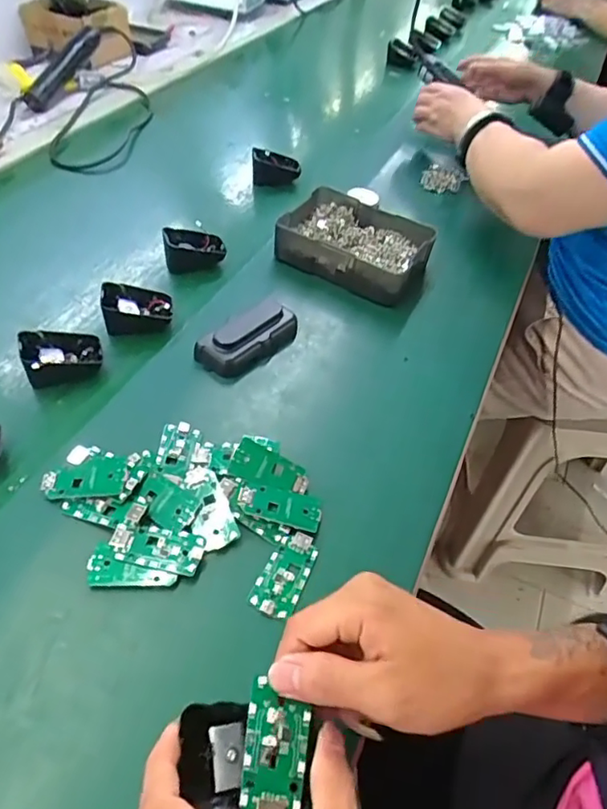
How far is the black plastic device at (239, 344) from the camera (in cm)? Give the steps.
Opposite edges: (203, 368), (292, 311)
Real span ~ 10.3 cm
Span in pixels = sqrt((292 - 203)**2 + (368 - 311)**2) = 106 px
Focal length ~ 570 px
Depth = focal length * real span / span in pixels = 570 * 10.3 / 106 = 55.4 cm
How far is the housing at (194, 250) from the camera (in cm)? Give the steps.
Opposite edges: (164, 250), (226, 250)
Real span ~ 7.1 cm
Span in pixels = 226 - 164 = 62 px
Depth = focal length * real span / span in pixels = 570 * 7.1 / 62 = 65.3 cm
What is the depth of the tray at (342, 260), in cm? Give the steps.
Opposite edges: (277, 220), (423, 275)
Real span ~ 18.2 cm
Span in pixels = sqrt((423 - 277)**2 + (275 - 220)**2) = 156 px
Depth = focal length * real span / span in pixels = 570 * 18.2 / 156 = 66.5 cm
